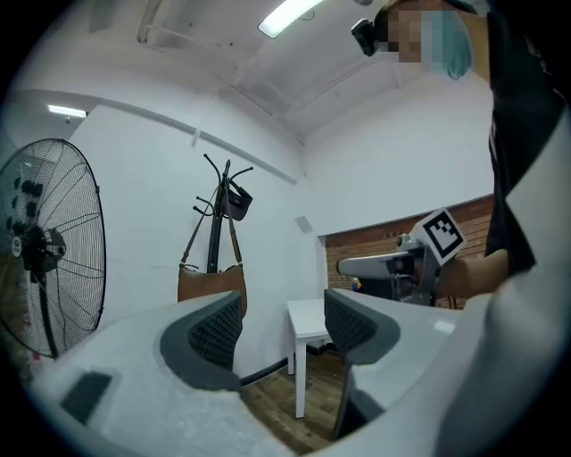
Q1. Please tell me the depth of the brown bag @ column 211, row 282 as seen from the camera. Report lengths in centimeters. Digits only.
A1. 46.4

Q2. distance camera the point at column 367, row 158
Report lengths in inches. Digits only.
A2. 52.7

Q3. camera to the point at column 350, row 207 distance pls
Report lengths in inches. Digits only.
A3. 55.2

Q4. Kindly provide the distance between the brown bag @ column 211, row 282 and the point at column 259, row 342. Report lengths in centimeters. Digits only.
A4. 92.2

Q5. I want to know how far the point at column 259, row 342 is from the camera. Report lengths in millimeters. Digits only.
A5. 943

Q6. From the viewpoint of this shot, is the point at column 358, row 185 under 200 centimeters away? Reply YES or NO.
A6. YES

